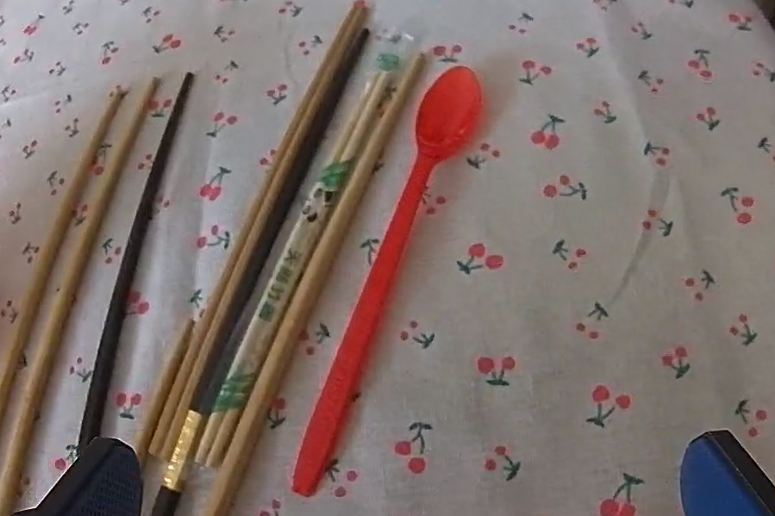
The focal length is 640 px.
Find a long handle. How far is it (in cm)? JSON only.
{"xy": [329, 413], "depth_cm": 22.9}
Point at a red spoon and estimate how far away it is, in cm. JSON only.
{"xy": [449, 110], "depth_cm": 27.6}
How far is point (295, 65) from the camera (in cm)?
30.9
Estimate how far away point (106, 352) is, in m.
0.252
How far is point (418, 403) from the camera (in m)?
0.229
